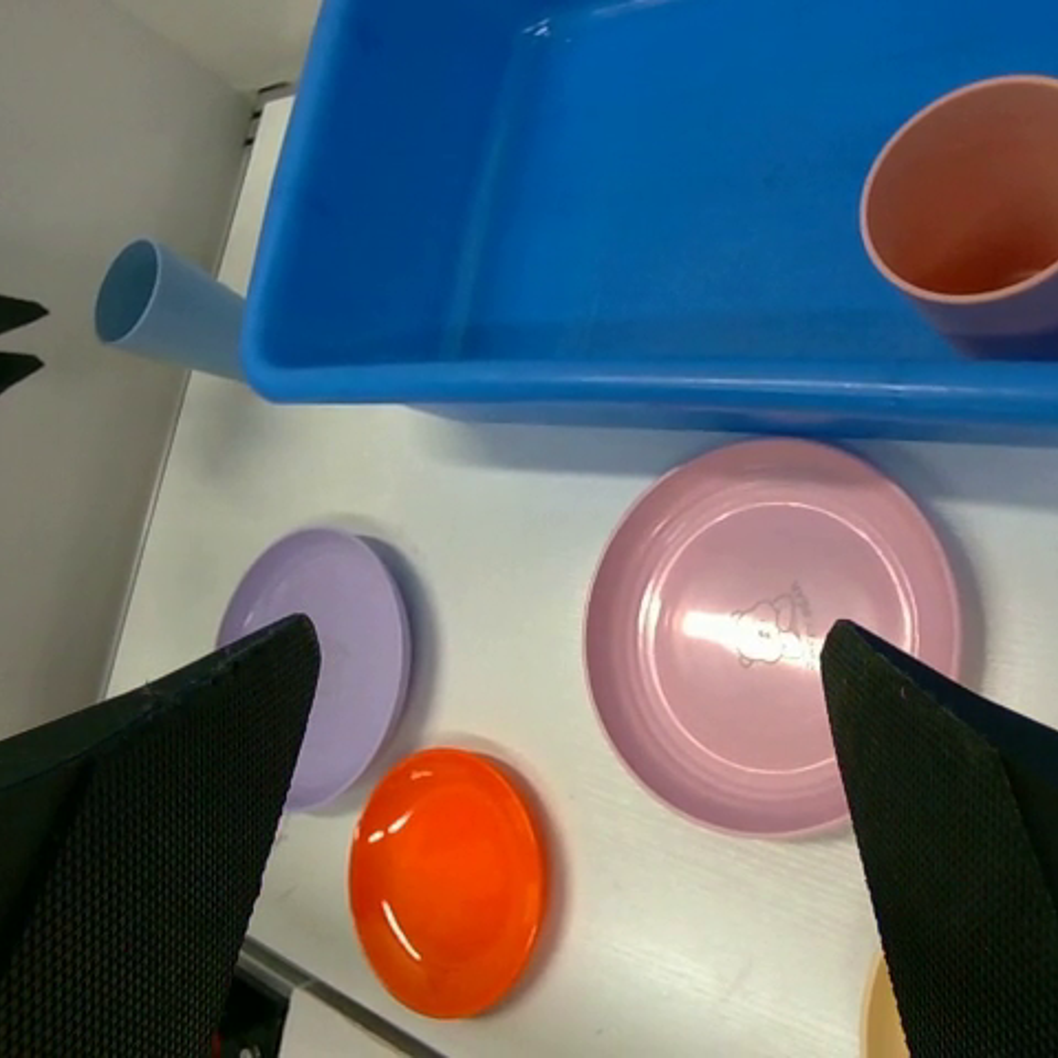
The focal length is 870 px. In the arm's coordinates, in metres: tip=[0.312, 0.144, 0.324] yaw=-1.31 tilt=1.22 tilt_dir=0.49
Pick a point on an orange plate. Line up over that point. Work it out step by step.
Orange plate: pixel (446, 869)
Where the gripper would land: (951, 722)
Error right in the picture ≈ -0.296 m
Error up in the picture ≈ -0.077 m
Picture right, in the arm's axes = (cos(yaw), sin(yaw)) = (cos(-1.31), sin(-1.31)) = (0.258, -0.966)
Picture up, in the arm's axes = (-sin(yaw), cos(yaw)) = (0.966, 0.258)
Move = error right · picture right + error up · picture up = -0.296 · (0.258, -0.966) + (-0.077) · (0.966, 0.258) = (-0.151, 0.266) m
New position = tip + move = (0.312, 0.144) + (-0.151, 0.266) = (0.161, 0.410) m
Distance to move = √((-0.151)² + 0.266²) = 0.306 m
Lined up before moving (within 0.02 m)? 0.306 ≥ 0.02, so no
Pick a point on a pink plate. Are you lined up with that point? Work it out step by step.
Pink plate: pixel (765, 541)
Where the gripper would land: (951, 722)
Error right in the picture ≈ -0.082 m
Error up in the picture ≈ 0.096 m
Picture right, in the arm's axes = (cos(yaw), sin(yaw)) = (cos(-1.31), sin(-1.31)) = (0.258, -0.966)
Picture up, in the arm's axes = (-sin(yaw), cos(yaw)) = (0.966, 0.258)
Move = error right · picture right + error up · picture up = -0.082 · (0.258, -0.966) + 0.096 · (0.966, 0.258) = (0.072, 0.104) m
New position = tip + move = (0.312, 0.144) + (0.072, 0.104) = (0.384, 0.248) m
Distance to move = √(0.072² + 0.104²) = 0.126 m
Lined up (within 0.02 m)? 0.126 ≥ 0.02, so no
